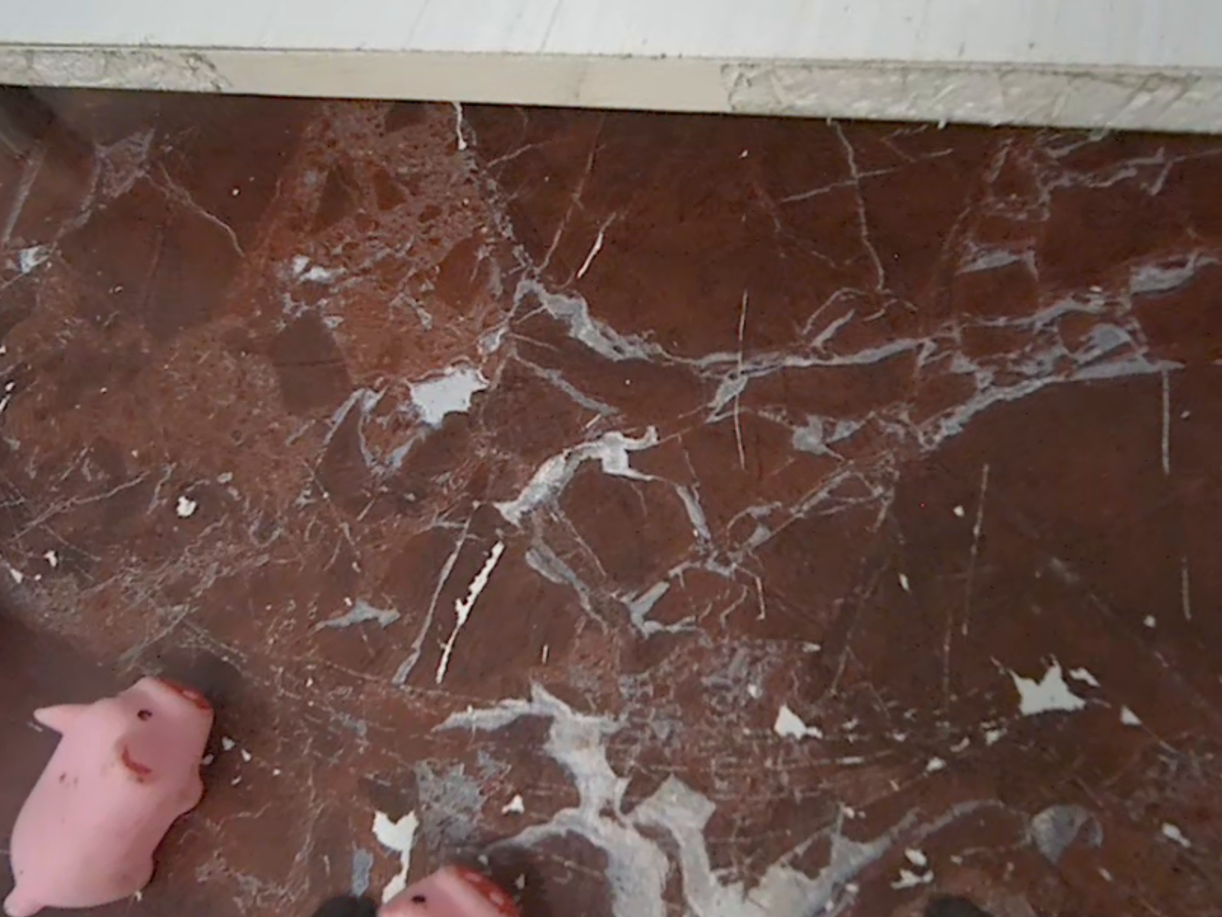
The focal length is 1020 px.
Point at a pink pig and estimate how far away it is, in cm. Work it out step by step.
Position in the image: (112, 790)
Edges: (36, 787), (181, 816)
Span in the image = √((181 - 36)² + (816 - 787)²) = 148 px
Actual span ≈ 3.1 cm
Distance from the camera = focal length · actual span / span in the image = 1020 · 3.1 / 148 = 21.4 cm
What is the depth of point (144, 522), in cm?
28.0
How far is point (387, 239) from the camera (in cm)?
30.0
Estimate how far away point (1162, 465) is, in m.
0.211
